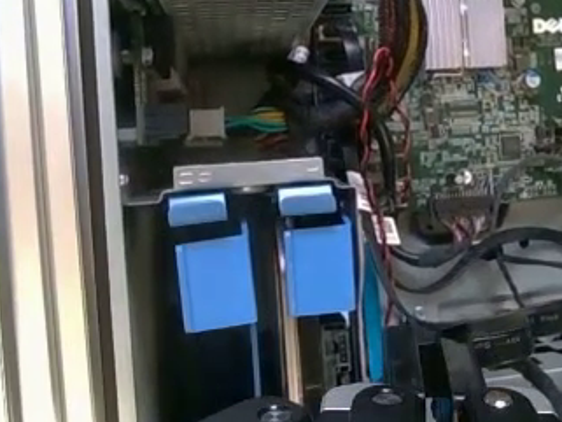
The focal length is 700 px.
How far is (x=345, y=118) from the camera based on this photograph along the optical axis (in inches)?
11.43

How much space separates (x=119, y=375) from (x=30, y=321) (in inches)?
6.91

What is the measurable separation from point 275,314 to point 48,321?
174 mm

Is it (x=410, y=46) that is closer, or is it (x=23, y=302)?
(x=410, y=46)

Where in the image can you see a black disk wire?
[440, 366]

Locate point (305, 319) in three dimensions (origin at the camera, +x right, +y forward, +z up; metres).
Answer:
(0.008, 0.216, -0.033)

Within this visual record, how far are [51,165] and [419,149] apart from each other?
0.181 m

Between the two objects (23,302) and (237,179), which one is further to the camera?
(23,302)

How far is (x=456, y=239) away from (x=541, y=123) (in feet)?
0.257

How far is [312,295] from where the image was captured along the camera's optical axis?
0.210m

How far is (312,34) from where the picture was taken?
33.7 centimetres

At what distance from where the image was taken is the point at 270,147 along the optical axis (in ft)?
0.932

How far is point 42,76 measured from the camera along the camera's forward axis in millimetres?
349

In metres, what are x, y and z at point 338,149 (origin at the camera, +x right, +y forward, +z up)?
(0.025, 0.295, 0.026)

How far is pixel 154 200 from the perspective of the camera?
20.8cm

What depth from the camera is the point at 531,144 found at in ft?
1.159

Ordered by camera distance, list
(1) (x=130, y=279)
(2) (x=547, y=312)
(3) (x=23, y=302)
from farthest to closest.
(3) (x=23, y=302)
(2) (x=547, y=312)
(1) (x=130, y=279)

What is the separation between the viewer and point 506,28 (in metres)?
0.346
